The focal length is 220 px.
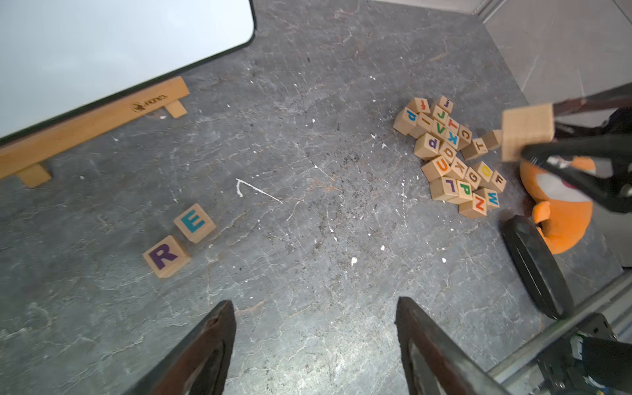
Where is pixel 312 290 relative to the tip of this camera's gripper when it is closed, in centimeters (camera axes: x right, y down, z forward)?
(-0.3, 7.3, 19.2)

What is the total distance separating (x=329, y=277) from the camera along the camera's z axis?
29.8 centimetres

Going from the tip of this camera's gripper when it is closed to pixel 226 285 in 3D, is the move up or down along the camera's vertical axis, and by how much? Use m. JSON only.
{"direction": "down", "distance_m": 0.057}

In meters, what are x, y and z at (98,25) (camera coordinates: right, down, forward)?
(-0.202, -0.142, 0.205)

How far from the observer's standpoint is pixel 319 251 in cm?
30.5

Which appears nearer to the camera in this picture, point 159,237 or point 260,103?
point 159,237

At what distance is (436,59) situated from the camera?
1.725ft

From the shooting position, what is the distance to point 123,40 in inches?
8.73

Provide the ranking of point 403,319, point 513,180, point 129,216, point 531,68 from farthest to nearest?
1. point 531,68
2. point 513,180
3. point 129,216
4. point 403,319

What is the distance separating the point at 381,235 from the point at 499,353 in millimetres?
243

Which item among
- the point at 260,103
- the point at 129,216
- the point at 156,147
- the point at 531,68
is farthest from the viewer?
the point at 531,68

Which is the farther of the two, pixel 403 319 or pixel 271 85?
pixel 271 85

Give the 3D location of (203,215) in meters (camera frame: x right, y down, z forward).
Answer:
(-0.126, 0.028, 0.250)

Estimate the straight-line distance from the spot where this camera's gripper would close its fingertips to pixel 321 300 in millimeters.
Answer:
209

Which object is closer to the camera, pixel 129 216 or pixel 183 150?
pixel 129 216

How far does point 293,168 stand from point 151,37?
0.694 ft

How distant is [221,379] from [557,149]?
243 mm

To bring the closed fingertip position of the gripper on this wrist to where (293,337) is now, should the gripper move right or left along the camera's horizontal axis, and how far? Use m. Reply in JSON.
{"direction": "left", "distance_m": 0.026}

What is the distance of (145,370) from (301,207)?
0.228m

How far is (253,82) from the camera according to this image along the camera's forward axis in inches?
14.06

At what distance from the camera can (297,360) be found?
0.848ft

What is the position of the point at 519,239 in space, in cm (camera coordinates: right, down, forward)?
(35.4, 8.3, 38.2)

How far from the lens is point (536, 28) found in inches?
23.17

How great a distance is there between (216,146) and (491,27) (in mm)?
858

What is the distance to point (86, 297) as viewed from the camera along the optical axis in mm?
223

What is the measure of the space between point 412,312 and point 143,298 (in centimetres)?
27.7

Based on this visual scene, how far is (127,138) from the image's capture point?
27.8 centimetres
